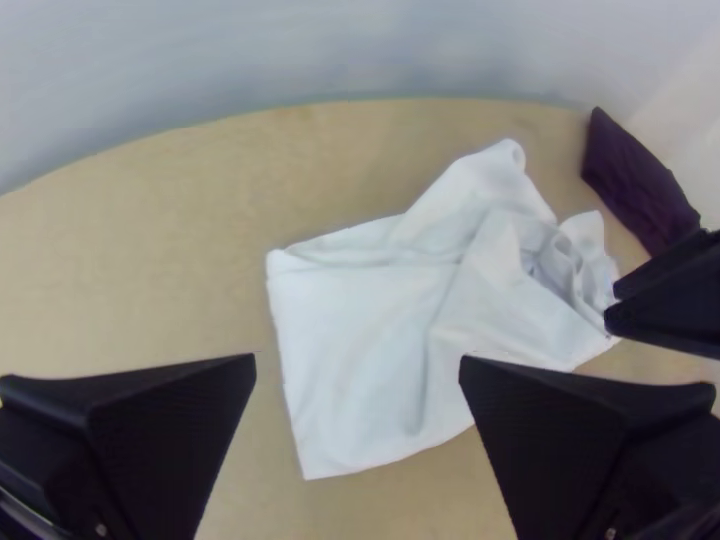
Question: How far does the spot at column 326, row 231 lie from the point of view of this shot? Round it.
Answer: About 12 in.

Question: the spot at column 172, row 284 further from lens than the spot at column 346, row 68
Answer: No.

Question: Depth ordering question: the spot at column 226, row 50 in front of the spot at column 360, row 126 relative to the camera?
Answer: Yes.

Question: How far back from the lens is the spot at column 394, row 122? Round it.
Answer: About 14 in.

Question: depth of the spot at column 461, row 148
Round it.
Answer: About 14 in.

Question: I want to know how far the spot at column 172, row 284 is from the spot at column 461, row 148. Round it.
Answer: About 13 in.

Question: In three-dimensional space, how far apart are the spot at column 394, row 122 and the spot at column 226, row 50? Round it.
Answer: About 8 in.

